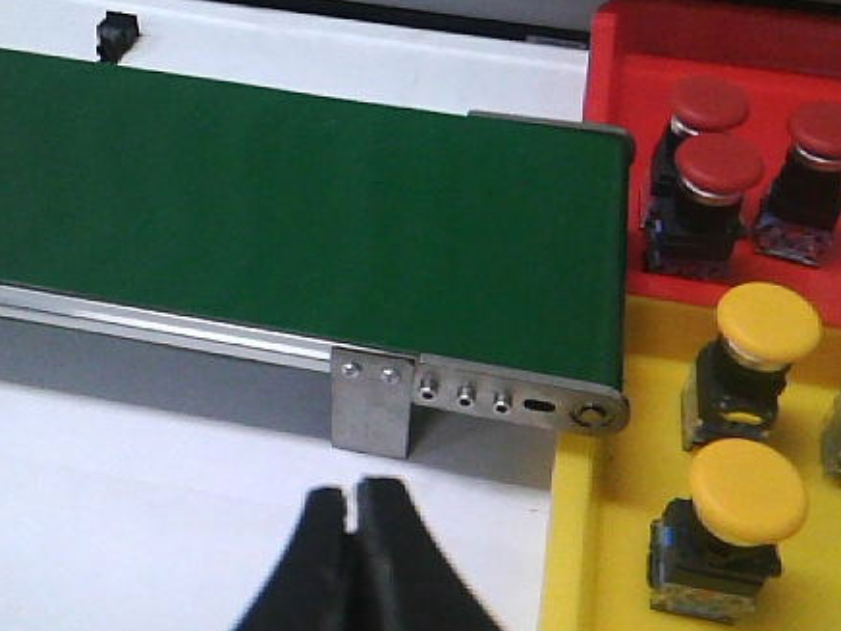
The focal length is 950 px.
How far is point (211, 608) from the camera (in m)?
0.368
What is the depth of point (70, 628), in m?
0.364
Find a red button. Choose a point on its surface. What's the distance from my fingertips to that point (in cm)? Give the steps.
Where the fingertips would meet: pixel (371, 558), depth ≈ 11.7 cm
Red button: pixel (706, 103), depth ≈ 44.9 cm
Ahead = object depth - fingertip depth = 44.9 - 11.7 = 33.2 cm
Right of the fingertips ≈ 16.6 cm
Down from the fingertips ≈ -12.3 cm
Total distance = sqrt(ahead^2 + right^2 + down^2) = sqrt(33.2^2 + 16.6^2 + (-12.3)^2) = 39.1 cm
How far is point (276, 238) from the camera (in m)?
0.402
